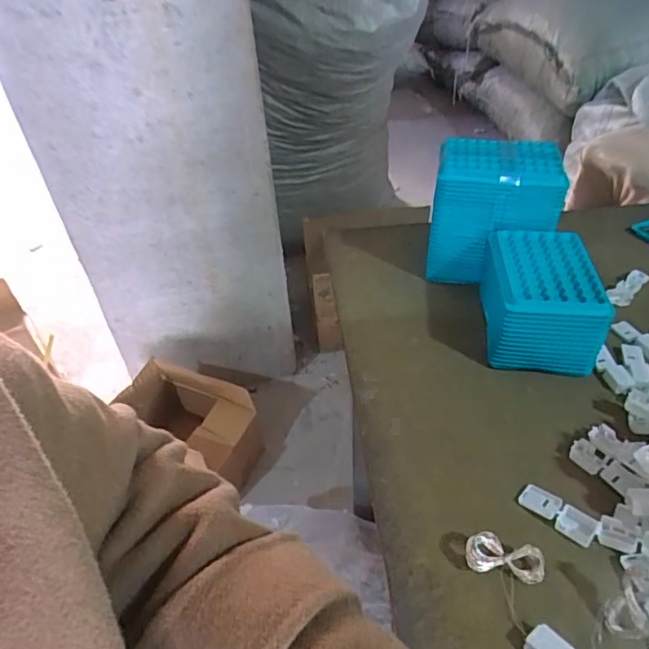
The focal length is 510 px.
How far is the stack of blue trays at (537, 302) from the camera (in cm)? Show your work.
Endpoints: (546, 231), (546, 372)
Actual size ≈ 14.6 cm
Size in the image = 372 − 231 = 141 px
Depth = focal length × actual size ÷ size in the image = 510 × 14.6 ÷ 141 = 52.8 cm
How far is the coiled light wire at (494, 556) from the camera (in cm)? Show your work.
Endpoints: (464, 548), (544, 567)
Actual size ≈ 5.8 cm
Size in the image = √((544 − 464)² + (567 − 548)²) = 82 px
Depth = focal length × actual size ÷ size in the image = 510 × 5.8 ÷ 82 = 36.1 cm
